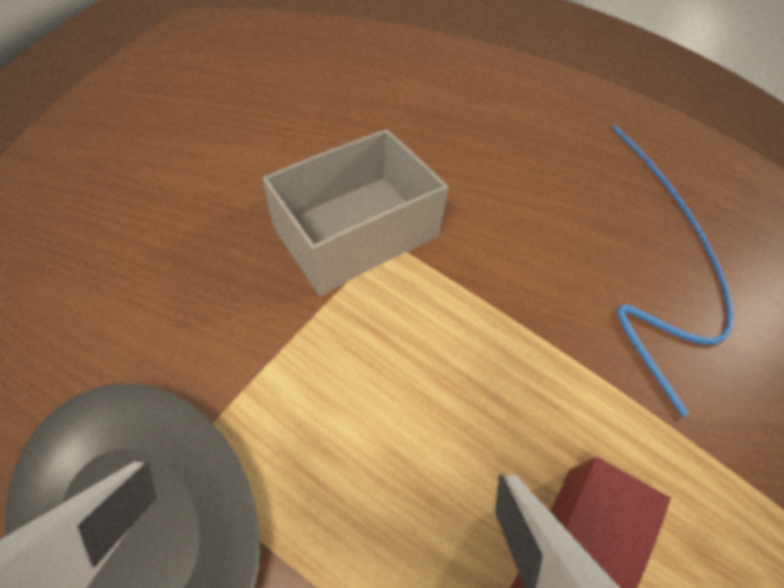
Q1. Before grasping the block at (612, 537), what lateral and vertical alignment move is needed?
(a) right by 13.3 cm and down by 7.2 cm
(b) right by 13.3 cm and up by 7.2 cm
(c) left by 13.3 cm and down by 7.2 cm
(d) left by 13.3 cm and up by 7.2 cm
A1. a

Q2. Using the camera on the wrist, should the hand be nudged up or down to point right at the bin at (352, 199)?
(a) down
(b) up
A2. b

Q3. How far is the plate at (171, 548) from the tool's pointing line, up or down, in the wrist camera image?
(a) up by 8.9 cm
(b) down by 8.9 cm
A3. b

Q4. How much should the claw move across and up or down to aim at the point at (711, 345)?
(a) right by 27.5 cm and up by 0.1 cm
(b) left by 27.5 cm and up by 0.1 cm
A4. a

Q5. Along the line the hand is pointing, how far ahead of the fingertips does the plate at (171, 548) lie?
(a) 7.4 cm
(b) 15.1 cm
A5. a

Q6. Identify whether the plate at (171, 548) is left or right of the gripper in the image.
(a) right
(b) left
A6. b

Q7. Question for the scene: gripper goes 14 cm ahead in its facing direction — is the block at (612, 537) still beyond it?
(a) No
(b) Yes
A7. a

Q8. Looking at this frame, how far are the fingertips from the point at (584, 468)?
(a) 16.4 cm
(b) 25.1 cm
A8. a

